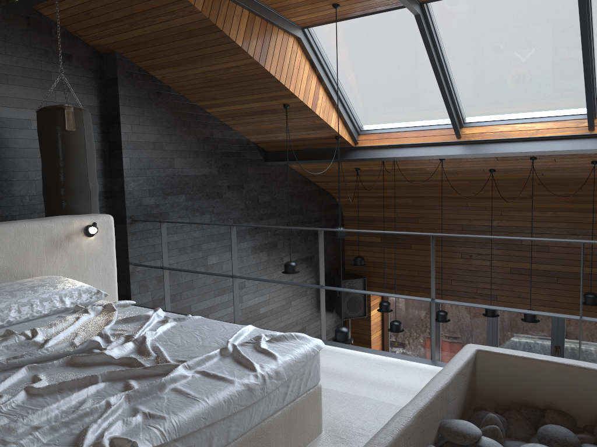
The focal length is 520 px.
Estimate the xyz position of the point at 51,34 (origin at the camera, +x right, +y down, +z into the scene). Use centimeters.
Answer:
(-231, -176, 483)

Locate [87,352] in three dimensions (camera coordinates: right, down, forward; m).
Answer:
(-0.90, 0.55, 2.20)

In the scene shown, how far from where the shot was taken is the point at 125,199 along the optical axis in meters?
5.35

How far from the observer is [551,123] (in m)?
5.34

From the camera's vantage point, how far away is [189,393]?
1.75 m

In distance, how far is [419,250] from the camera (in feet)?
27.9

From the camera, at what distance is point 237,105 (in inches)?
235

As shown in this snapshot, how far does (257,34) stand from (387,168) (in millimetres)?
2932

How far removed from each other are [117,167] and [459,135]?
3.73 m

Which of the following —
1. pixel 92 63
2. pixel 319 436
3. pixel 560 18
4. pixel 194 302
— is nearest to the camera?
pixel 319 436

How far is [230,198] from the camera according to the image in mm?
6705

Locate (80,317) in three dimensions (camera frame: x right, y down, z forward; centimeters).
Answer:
(-113, 49, 266)

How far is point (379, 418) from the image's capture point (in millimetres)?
2424

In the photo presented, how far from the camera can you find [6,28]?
4.48 meters

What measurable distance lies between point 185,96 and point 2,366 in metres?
4.47

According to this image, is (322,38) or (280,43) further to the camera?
(322,38)

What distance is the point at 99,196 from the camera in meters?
5.34

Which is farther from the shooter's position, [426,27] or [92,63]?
[92,63]

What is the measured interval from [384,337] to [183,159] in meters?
5.40

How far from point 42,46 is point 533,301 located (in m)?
7.05

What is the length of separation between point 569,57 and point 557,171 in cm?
176

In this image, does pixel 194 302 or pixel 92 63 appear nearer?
pixel 92 63

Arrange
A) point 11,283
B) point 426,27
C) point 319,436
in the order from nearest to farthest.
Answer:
1. point 319,436
2. point 11,283
3. point 426,27
